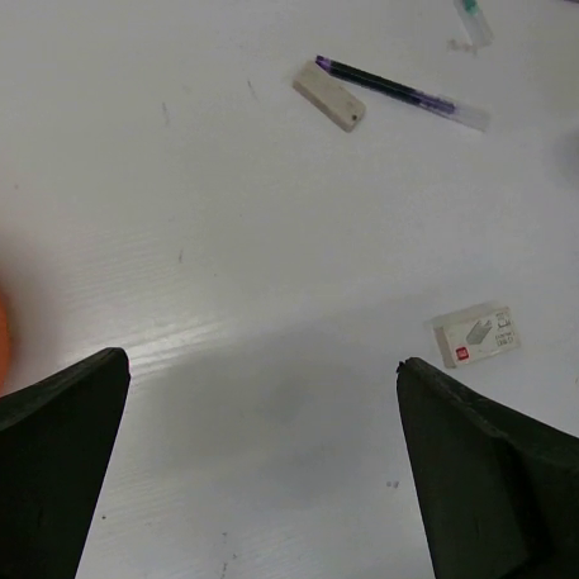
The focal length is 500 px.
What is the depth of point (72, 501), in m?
0.114
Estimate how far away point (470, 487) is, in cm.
9.2
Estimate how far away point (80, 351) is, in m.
0.316
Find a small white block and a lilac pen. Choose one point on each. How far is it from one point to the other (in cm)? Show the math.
Small white block: at (314, 82), depth: about 35.5 cm
Lilac pen: at (441, 107), depth: about 37.9 cm
Offset in the image plane: about 9.9 cm
Depth offset = 37.9 - 35.5 = 2.4 cm
Total distance = sqrt(offset in the image plane^2 + depth offset^2) = sqrt(9.9^2 + 2.4^2) = 10.2 cm
